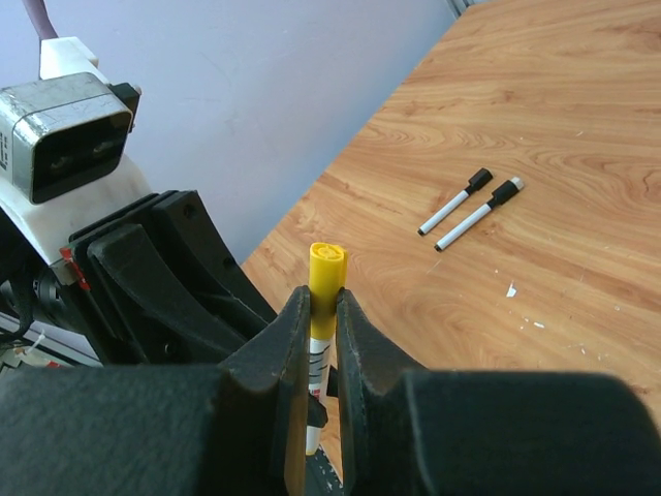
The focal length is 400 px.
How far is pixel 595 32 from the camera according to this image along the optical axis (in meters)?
0.488

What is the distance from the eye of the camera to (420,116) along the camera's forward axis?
64.9 cm

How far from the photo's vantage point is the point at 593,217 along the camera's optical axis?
0.344 meters

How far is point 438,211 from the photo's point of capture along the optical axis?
48.2cm

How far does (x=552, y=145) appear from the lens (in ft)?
1.396

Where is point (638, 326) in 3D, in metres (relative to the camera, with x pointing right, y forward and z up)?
(0.214, 0.274, -0.056)

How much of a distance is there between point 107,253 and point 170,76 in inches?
23.75

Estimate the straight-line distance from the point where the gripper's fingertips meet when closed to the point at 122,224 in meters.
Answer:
0.092

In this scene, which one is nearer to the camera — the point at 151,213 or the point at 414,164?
the point at 151,213

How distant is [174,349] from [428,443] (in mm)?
179

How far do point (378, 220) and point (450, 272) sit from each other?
16.2 centimetres

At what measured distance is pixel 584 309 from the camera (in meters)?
0.304

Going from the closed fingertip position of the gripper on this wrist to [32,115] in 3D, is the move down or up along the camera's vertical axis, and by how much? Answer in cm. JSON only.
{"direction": "up", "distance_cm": 6.4}

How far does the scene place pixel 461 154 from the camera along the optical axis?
519mm

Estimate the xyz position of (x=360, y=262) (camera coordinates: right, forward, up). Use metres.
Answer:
(0.043, 0.522, -0.023)

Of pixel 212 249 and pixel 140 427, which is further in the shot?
pixel 212 249

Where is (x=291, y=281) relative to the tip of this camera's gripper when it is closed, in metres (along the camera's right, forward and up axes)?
(-0.048, 0.457, -0.035)

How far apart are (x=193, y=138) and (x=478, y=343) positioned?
0.582 metres

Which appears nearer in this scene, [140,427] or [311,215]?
[140,427]

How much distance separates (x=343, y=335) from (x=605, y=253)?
30.6 centimetres

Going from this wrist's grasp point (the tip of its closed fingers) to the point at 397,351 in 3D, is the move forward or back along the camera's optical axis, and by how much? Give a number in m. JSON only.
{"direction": "back", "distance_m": 0.059}

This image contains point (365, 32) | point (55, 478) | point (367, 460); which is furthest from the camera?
point (365, 32)

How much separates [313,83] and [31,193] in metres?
0.678

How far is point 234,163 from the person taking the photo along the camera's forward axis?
0.748m

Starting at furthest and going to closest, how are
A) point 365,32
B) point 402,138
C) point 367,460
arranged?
point 365,32 → point 402,138 → point 367,460

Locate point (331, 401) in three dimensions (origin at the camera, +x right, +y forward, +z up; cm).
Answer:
(0.3, 41.2, -16.0)

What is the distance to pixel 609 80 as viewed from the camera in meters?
0.427
